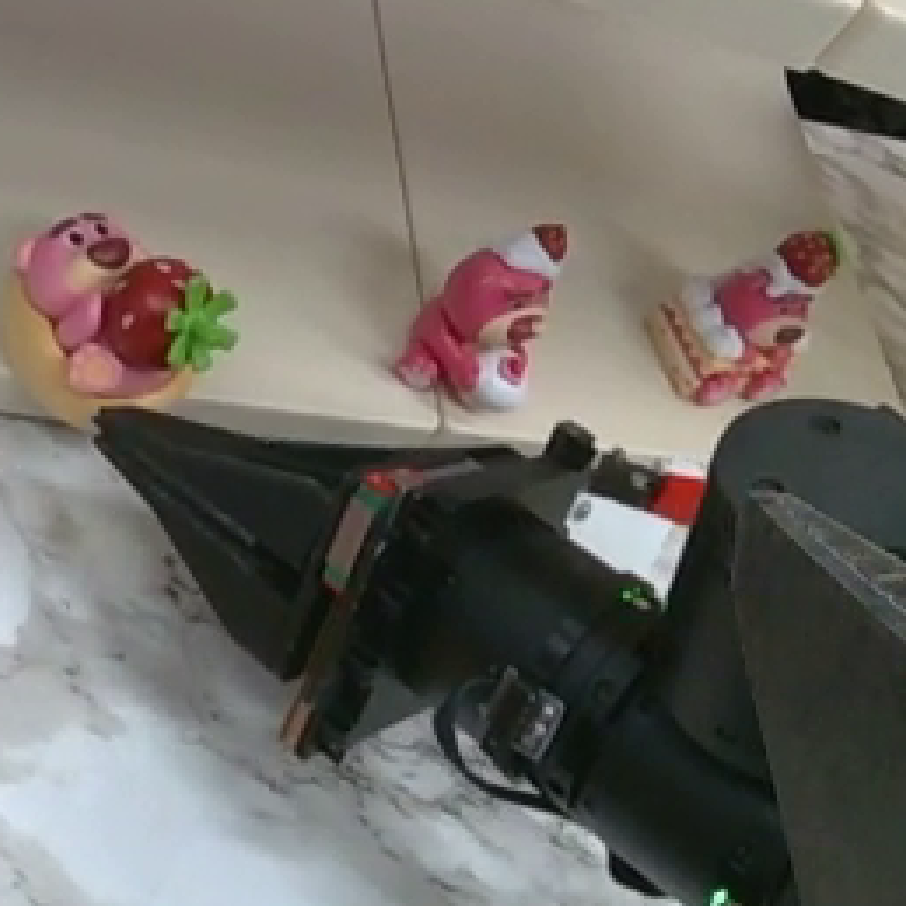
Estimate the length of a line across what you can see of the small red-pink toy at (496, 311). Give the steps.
Actual size ≈ 3.5 cm
Endpoints: (437, 294), (541, 324)
Size in the image = √((541 − 437)² + (324 − 294)²) = 108 px
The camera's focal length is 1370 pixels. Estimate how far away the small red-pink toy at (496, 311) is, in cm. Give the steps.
Depth = focal length × actual size ÷ size in the image = 1370 × 3.5 ÷ 108 = 44.4 cm
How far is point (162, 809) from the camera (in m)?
0.382
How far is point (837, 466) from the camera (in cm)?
27.5
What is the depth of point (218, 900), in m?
0.377
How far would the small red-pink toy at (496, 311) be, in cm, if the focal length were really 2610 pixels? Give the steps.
Depth = focal length × actual size ÷ size in the image = 2610 × 3.5 ÷ 108 = 84.6 cm
